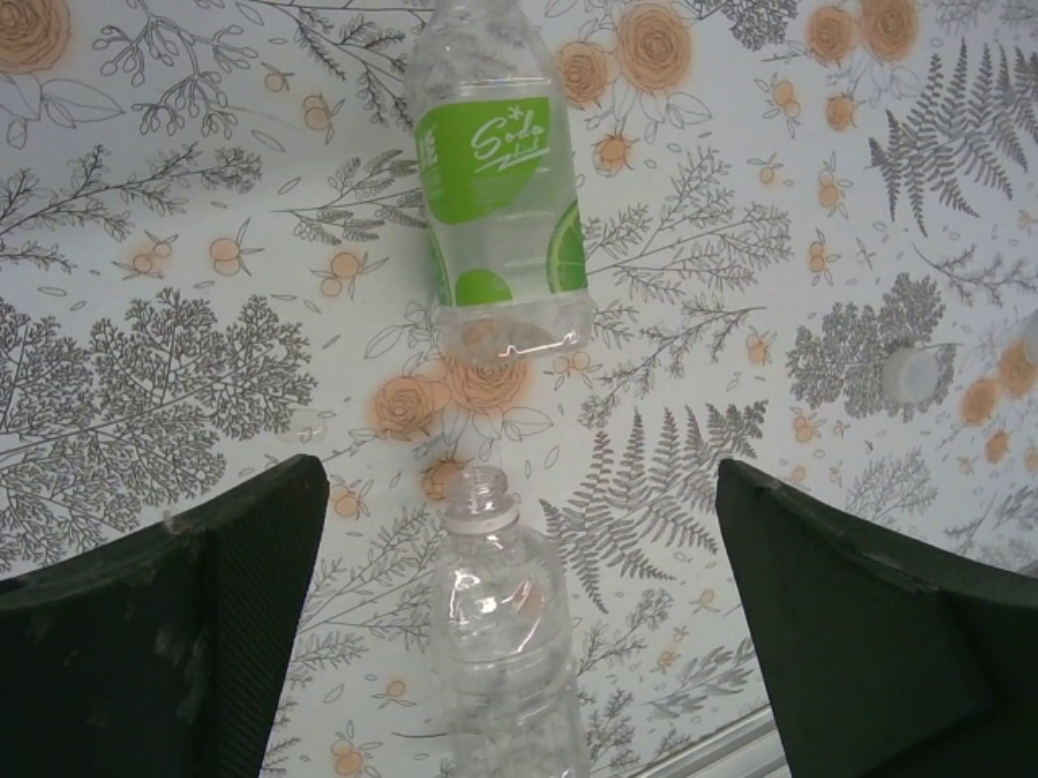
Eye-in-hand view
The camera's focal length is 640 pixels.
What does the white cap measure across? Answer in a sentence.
The true width of the white cap is 1.3 in.
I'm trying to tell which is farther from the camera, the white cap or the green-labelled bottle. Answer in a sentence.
Between the white cap and the green-labelled bottle, the more distant from the lens is the white cap.
